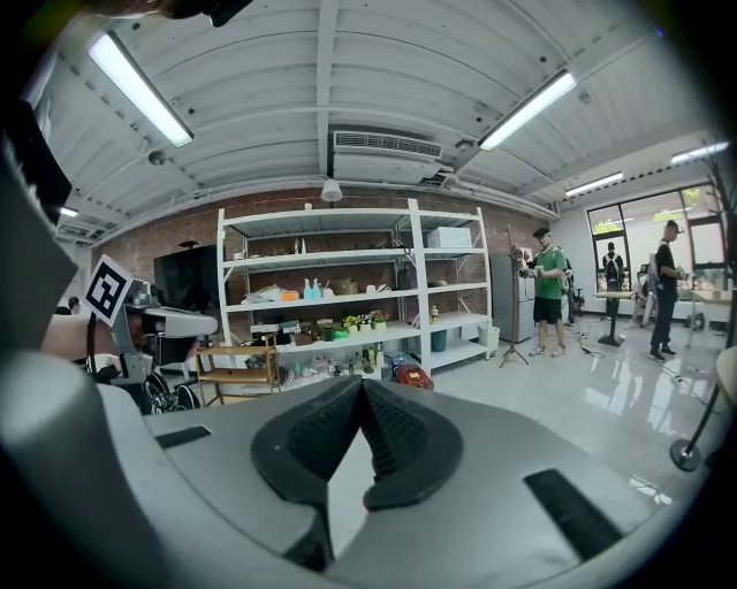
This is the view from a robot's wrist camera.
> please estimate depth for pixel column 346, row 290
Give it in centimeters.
191.3cm
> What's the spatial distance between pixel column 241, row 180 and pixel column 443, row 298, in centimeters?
354.6cm
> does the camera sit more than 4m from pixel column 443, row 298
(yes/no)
No
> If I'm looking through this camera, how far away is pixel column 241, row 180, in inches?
77.9in
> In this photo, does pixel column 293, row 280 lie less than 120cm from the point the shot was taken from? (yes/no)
No
